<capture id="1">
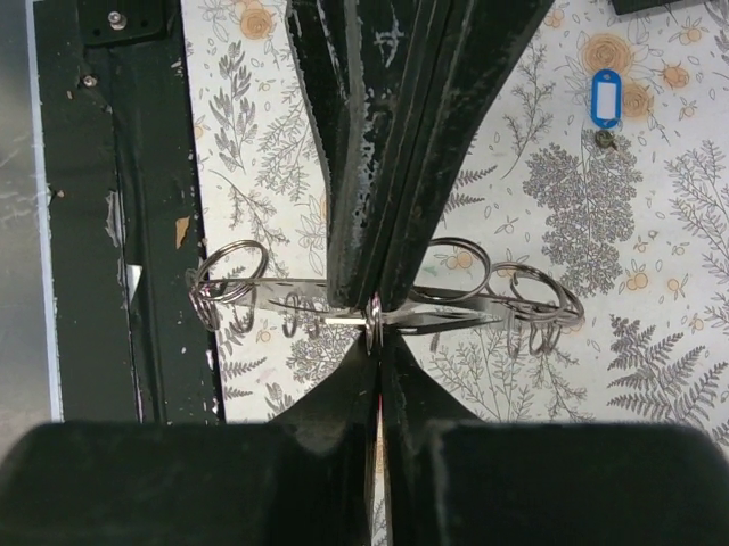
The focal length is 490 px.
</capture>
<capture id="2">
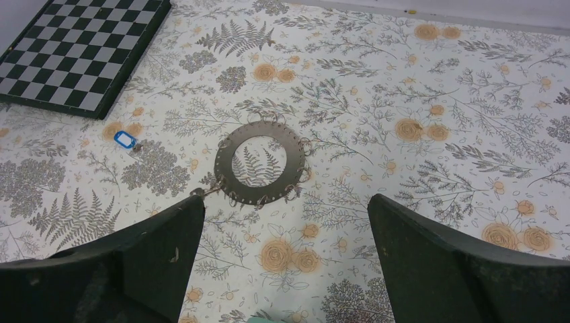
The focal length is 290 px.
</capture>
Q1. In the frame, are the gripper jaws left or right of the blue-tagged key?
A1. Right.

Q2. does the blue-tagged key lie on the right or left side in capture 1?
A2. Right.

